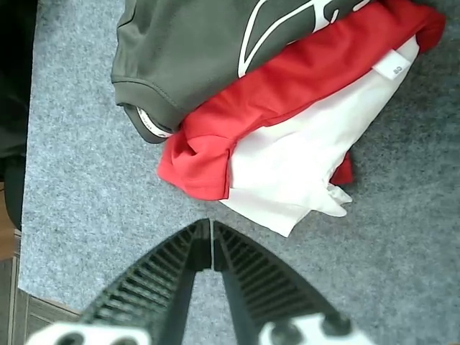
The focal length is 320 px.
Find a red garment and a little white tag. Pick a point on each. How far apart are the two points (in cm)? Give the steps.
Red garment: at (318, 65), depth ≈ 20.6 cm
Little white tag: at (393, 64), depth ≈ 19.6 cm
Difference across the image ≈ 4.2 cm
Depth difference = 20.6 - 19.6 = 1.0 cm
Straight-line distance = √(difference across the image² + depth difference²) = √(4.2² + 1.0²) = 4.3 cm
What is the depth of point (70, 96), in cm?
34.3
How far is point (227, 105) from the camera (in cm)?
22.6
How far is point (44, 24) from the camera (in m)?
0.345
